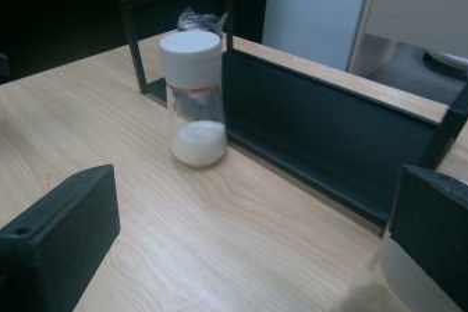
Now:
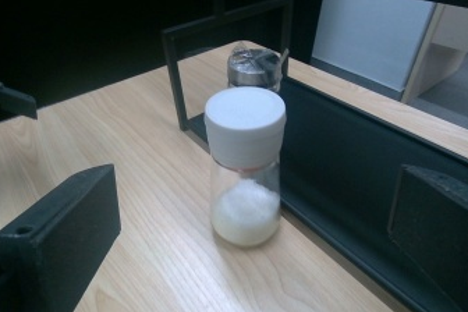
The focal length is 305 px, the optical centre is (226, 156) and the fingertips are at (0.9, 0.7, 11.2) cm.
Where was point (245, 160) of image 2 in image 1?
[191, 81]
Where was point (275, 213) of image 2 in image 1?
[222, 136]
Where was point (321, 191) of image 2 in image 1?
[261, 126]
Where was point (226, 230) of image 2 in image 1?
[183, 152]
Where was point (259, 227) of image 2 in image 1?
[210, 146]
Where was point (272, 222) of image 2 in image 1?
[220, 142]
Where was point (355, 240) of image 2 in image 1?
[288, 154]
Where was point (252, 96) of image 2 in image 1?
[194, 34]
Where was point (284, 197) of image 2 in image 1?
[231, 131]
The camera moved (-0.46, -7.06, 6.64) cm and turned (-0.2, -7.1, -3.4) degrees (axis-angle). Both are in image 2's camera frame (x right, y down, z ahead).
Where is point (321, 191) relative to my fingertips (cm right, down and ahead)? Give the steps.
Same point in image 1: (261, 126)
Lens distortion: small
With the camera's turn undone = (261, 126) rotated by (0.2, 7.1, 3.4) degrees = (302, 128)
Shift in y = 128 - 191 = -63 px
Pixels from centre = 128 - 156 = -28 px
Depth = (focal length × move down - pixels from centre × move ahead) / shift = (305 × (-7.06) - (-28) × 6.64) / (-63) = (-2153.3 - (-185.92)) / (-63) = -1967.38 / (-63) = 31.2 cm
Right of the camera = (x - centre x) × depth / focal length = (321 - 226) × 31.2 / 305 = 9.7 cm
Down from the camera = (y - centre y) × depth / focal length = (191 - 156) × 31.2 / 305 = 3.6 cm
Offset = (right, down, depth) - fingertips = (9.7, 3.6, 31.2) - (0.9, 0.7, 11.2) = (8.8, 2.9, 20.0) cm
Would the fingertips close on that exact spot? no
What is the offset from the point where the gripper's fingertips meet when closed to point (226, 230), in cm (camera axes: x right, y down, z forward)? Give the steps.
Same point in image 1: (183, 152)
Lens distortion: small
With the camera's turn undone = (183, 152) rotated by (0.2, 7.1, 3.4) degrees = (221, 150)
Shift in y = 150 - 230 = -80 px
Pixels from centre = 150 - 156 = -6 px
Depth = (focal length × move down - pixels from centre × move ahead) / shift = (305 × (-7.06) - (-6) × 6.64) / (-80) = (-2153.3 - (-39.84)) / (-80) = -2113.46 / (-80) = 26.4 cm
Right of the camera = (x - centre x) × depth / focal length = (226 - 226) × 26.4 / 305 = 0.0 cm
Down from the camera = (y - centre y) × depth / focal length = (230 - 156) × 26.4 / 305 = 6.4 cm
Offset = (right, down, depth) - fingertips = (0.0, 6.4, 26.4) - (0.9, 0.7, 11.2) = (-0.9, 5.7, 15.2) cm
Would the fingertips close on that exact spot? no
